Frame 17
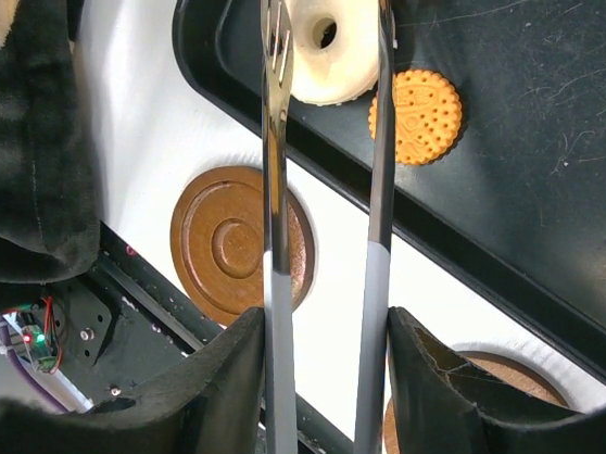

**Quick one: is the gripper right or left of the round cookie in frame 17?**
Left

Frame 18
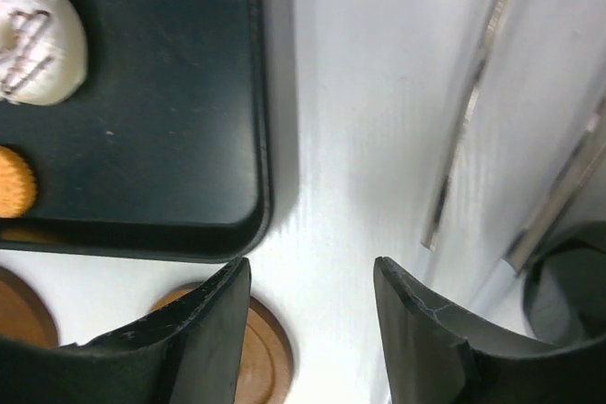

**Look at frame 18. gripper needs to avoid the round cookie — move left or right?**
Right

